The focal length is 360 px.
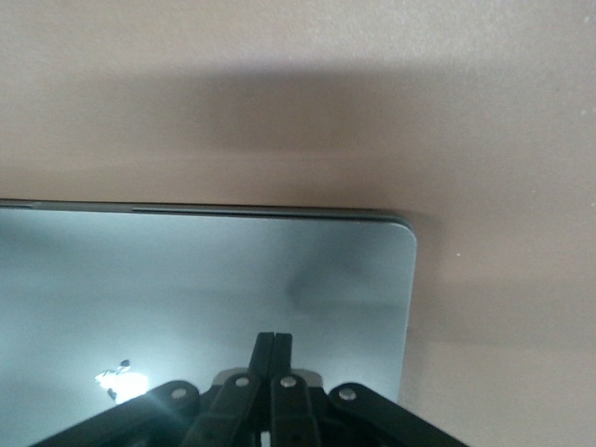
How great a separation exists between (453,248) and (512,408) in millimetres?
101

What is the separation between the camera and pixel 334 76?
136 mm

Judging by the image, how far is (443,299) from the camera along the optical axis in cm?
16.7

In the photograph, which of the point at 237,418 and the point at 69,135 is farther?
the point at 69,135

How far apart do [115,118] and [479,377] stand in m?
0.213

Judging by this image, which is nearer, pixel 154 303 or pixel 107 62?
pixel 107 62

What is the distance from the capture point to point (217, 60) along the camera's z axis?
5.50 inches

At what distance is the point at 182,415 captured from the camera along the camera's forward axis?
0.104 meters

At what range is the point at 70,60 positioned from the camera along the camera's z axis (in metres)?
0.147

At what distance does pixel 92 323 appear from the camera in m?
0.192

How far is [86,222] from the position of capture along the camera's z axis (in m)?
0.168

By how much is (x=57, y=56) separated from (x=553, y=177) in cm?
20.6

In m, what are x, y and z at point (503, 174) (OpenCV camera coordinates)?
(0.080, -0.020, 0.142)

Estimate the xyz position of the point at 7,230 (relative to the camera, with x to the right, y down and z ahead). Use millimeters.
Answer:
(-144, 3, 175)

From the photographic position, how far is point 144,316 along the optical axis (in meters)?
0.185

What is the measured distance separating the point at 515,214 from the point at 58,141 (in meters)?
0.202

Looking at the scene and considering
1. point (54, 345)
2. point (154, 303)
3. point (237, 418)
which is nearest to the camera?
point (237, 418)

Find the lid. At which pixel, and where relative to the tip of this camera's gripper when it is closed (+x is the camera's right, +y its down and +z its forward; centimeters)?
(186, 290), offset (-4.4, -2.8, 1.1)
